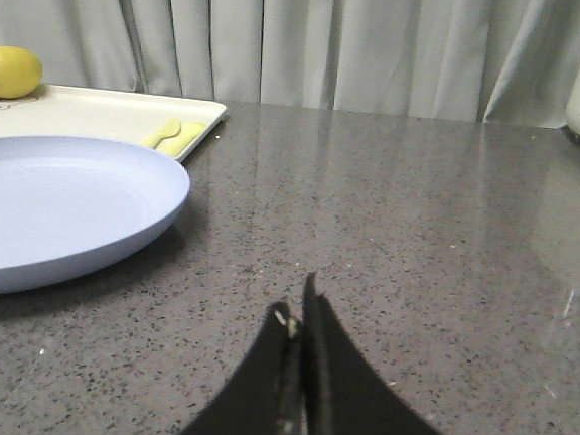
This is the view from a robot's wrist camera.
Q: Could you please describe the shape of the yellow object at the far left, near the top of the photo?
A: Rounded
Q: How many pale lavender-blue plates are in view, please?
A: Just one
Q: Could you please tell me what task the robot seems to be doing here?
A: Possibly tidying or arranging tableware
Q: Give me the difference in range between the cream-white tray seen at (84,114) and the pale lavender-blue plate seen at (57,209), the first being farther. Measure in inches. Answer in a sentence.
A: In this image, the cream-white tray seen at (84,114) is behind the pale lavender-blue plate seen at (57,209) by roughly 9.2 inches.
